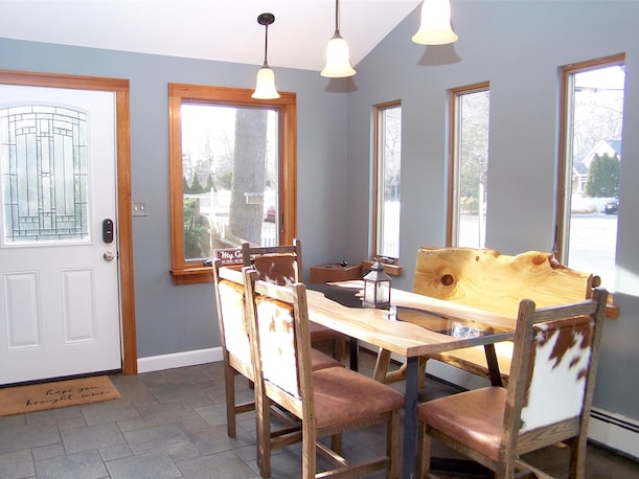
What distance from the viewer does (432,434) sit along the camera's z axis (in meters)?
2.20

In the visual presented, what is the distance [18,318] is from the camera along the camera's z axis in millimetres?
3735

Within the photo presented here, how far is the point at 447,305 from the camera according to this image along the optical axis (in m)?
2.80

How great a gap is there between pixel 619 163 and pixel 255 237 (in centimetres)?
267

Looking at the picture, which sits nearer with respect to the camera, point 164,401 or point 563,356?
point 563,356

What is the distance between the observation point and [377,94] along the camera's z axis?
14.4 feet

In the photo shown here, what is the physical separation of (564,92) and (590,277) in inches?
43.0

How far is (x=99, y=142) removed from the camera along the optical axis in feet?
12.7

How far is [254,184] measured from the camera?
4.50 m

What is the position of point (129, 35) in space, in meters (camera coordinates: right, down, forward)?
(-1.26, -1.36, 3.75)

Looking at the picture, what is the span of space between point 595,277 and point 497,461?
42.4 inches

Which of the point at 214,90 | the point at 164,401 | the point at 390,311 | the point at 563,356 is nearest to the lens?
the point at 563,356

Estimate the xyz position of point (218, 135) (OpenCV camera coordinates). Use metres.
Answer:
(-0.77, -0.79, 4.32)

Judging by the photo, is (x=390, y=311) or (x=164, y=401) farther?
(x=164, y=401)

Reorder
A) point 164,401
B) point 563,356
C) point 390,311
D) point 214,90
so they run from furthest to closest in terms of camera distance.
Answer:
point 214,90 → point 164,401 → point 390,311 → point 563,356

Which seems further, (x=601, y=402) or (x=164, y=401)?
(x=164, y=401)

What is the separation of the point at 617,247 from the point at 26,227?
11.6ft

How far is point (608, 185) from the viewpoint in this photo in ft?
9.52

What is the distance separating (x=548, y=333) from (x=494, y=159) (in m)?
1.79

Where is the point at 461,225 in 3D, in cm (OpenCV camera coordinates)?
(95, -9, 379)

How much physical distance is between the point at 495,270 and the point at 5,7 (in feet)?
10.5

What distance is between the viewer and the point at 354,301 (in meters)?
2.81

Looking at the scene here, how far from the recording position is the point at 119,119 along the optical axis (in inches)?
154
